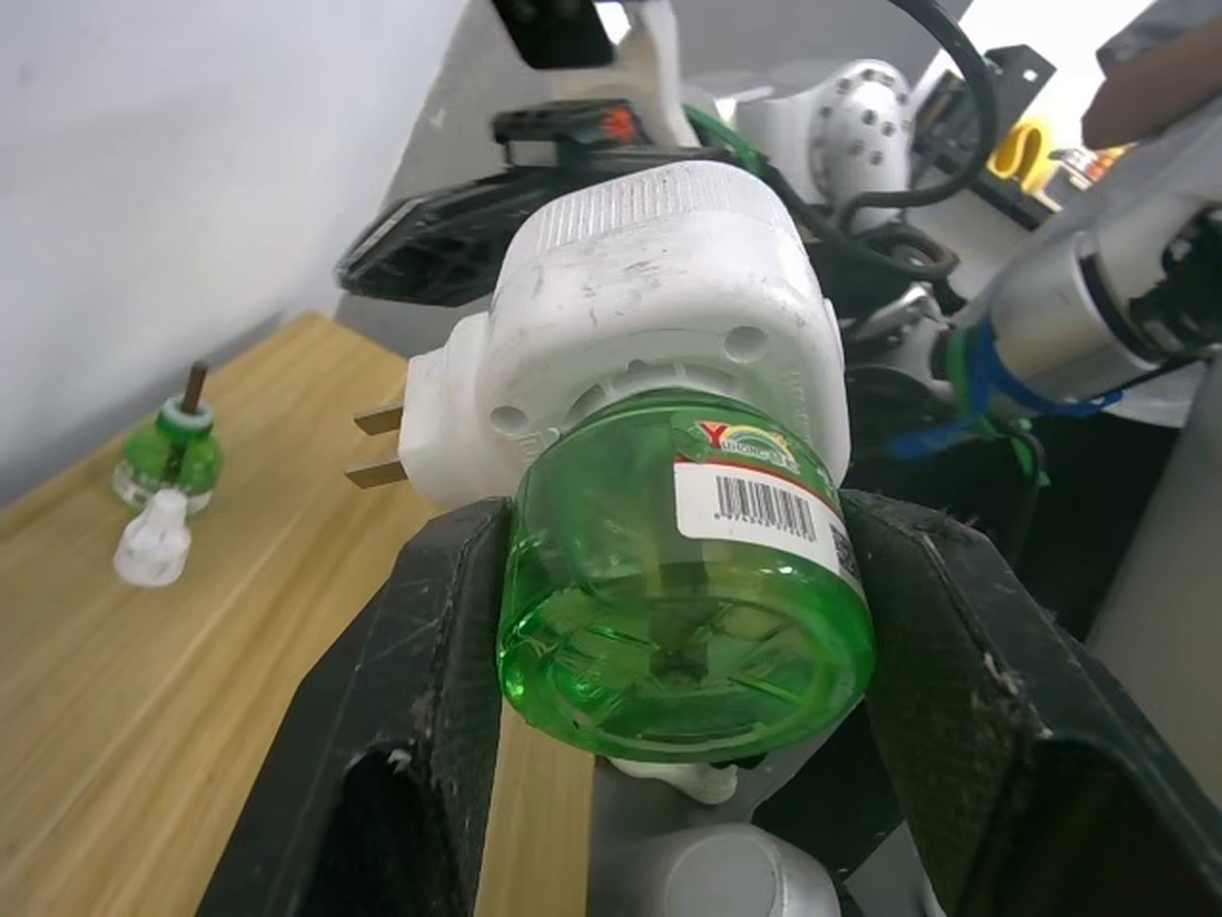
Please work out how wide the green bottle at (686, 593) is.
[A] 3.9 centimetres [B] 7.1 centimetres
-> A
Report the depth value at the green bottle at (686, 593).
[A] 7.2 centimetres [B] 15.0 centimetres
-> A
